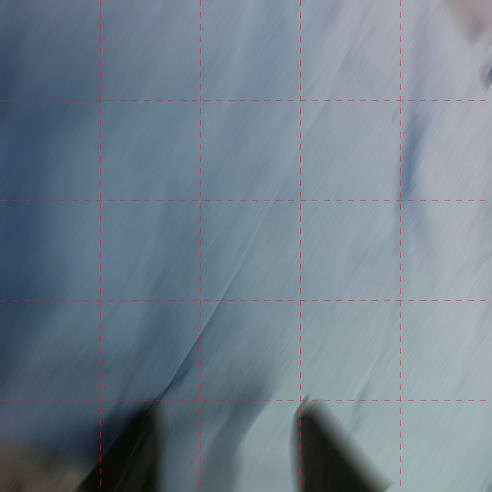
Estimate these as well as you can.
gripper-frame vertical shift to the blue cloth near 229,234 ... Up by 3.9cm
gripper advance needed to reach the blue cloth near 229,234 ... 3.9cm
